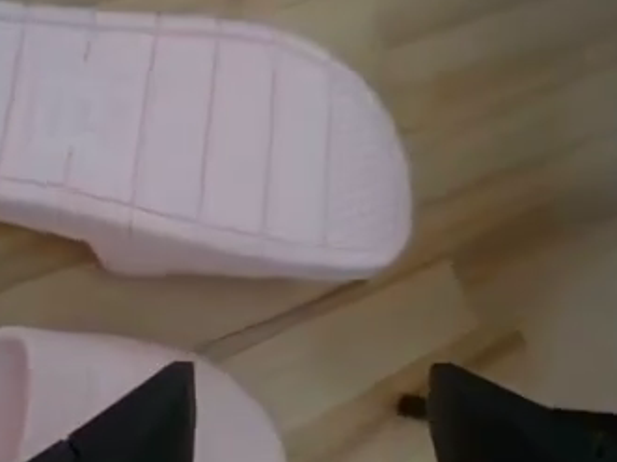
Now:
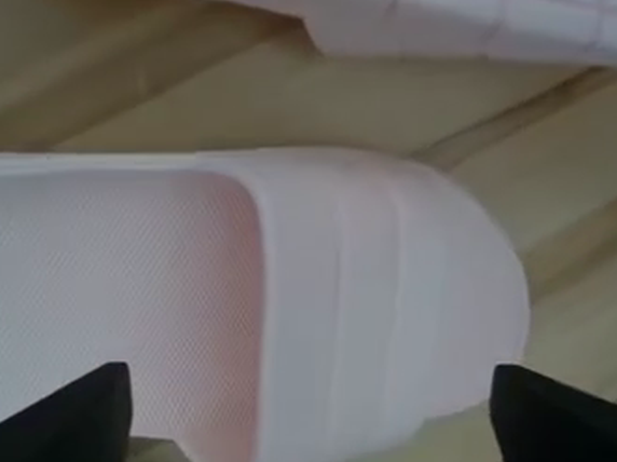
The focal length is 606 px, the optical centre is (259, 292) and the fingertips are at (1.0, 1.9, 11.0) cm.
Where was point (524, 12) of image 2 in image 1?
[216, 238]
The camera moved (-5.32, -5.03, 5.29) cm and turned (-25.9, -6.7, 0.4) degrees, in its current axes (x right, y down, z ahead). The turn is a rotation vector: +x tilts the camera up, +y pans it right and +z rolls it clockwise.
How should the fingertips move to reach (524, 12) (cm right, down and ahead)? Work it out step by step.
Match in image 1: (216, 238)
Lens distortion: small
Without the rotation = (216, 238) rotated by (25.9, 6.7, -0.4) degrees = (286, -72)
Shift in x = 286 - 524 = -238 px
Pixels from centre = 286 - 259 = 27 px
Depth = (focal length * move right - pixels from centre * move ahead) / shift = (606 * (-5.32) - 27 * 5.29) / (-238) = (-3223.92 - 142.83) / (-238) = -3366.75 / (-238) = 14.1 cm
Right of the camera ~ 6.3 cm
Down from the camera ~ -6.6 cm
From the fingertips = (right, down, depth) - fingertips = (6.3, -6.6, 14.1) - (1.0, 1.9, 11.0) = (5.3, -8.5, 3.1) cm
Is that point where the fingertips would close? no
